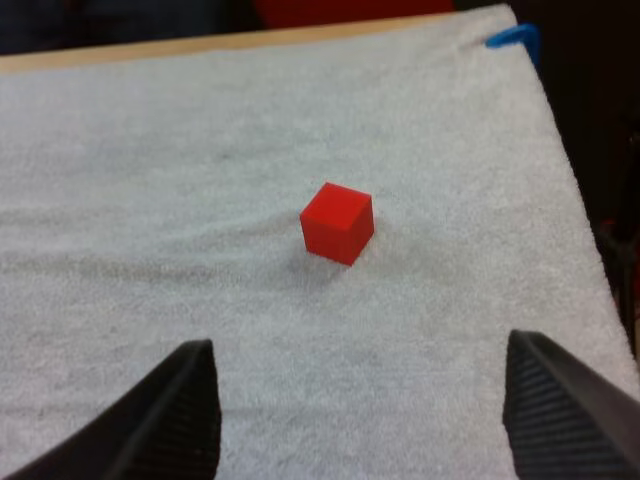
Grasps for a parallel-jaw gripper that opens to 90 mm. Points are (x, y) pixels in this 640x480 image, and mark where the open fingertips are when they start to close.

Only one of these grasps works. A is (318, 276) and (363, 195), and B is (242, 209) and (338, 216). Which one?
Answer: A

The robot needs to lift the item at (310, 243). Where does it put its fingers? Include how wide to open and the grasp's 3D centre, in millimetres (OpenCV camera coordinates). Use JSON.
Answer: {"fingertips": [[294, 217], [385, 253]], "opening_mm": 82, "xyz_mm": [8, -11, 461]}

